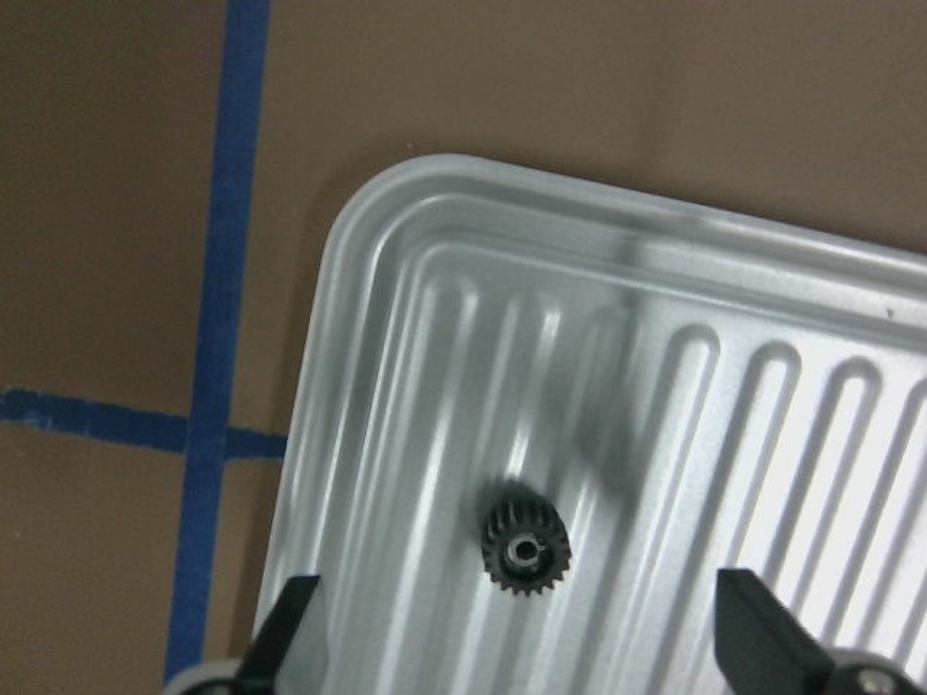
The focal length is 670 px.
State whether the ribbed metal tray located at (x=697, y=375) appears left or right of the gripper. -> Relative to my fingers, the ribbed metal tray located at (x=697, y=375) is on my right.
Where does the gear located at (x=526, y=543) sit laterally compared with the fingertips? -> The arm's lateral step to align the jaws with the gear located at (x=526, y=543) is 0.3 cm to the right.
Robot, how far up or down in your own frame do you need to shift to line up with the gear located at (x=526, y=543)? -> The gripper-frame vertical offset from the gripper line to the gear located at (x=526, y=543) comes out to 0.9 cm up.
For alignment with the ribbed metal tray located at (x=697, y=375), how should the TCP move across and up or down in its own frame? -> The in-plane displacement from the gripper axis to the ribbed metal tray located at (x=697, y=375) amounts to 4.4 cm to the right and 5.0 cm up.
